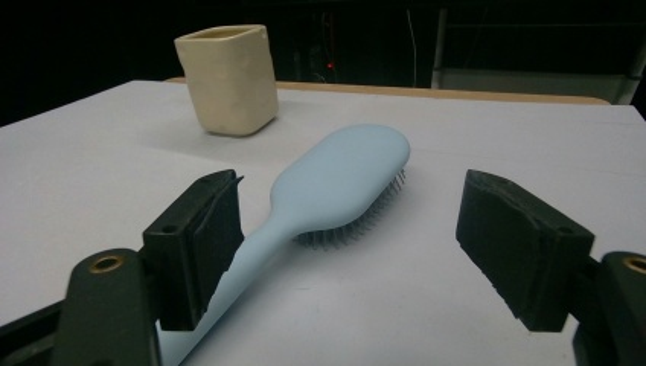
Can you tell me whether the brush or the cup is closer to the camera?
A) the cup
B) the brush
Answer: B)
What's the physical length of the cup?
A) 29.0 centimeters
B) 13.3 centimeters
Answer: B)
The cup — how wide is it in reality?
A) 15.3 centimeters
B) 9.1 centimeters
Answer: B)
